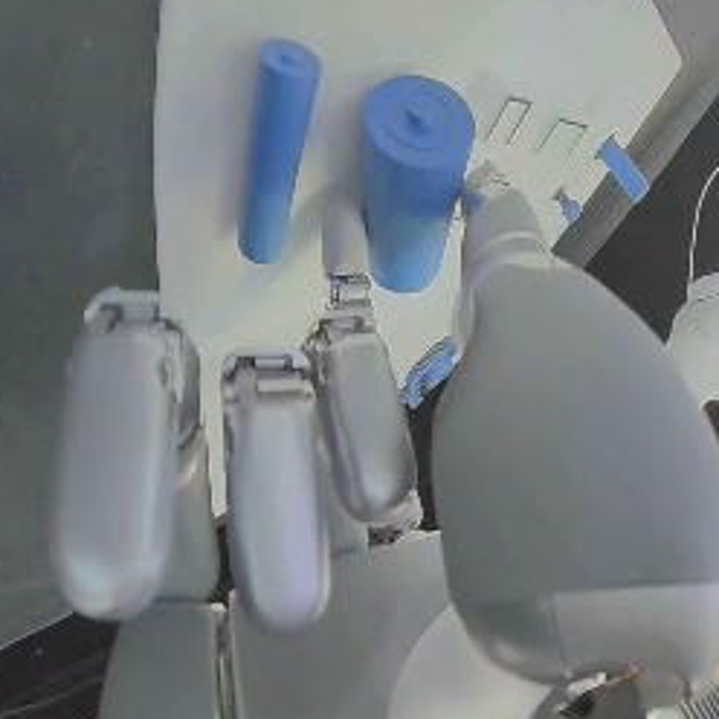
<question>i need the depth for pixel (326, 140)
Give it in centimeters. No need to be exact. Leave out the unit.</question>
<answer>11</answer>
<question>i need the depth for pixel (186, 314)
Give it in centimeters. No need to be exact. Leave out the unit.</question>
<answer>13</answer>
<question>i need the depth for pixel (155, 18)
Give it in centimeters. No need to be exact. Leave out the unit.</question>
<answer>6</answer>
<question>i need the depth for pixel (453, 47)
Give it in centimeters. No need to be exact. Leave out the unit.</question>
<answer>11</answer>
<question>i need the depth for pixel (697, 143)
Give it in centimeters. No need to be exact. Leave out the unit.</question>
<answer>49</answer>
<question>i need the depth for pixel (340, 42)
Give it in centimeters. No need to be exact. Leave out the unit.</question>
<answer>9</answer>
